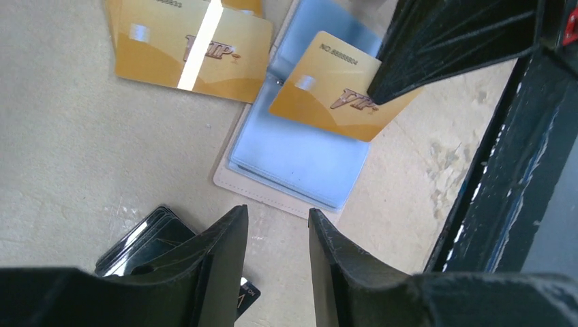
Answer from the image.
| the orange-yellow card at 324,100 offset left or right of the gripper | right by 2.6 cm |
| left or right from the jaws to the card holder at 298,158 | right |
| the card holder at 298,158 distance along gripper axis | 6.4 cm |
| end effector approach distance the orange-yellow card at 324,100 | 6.0 cm |
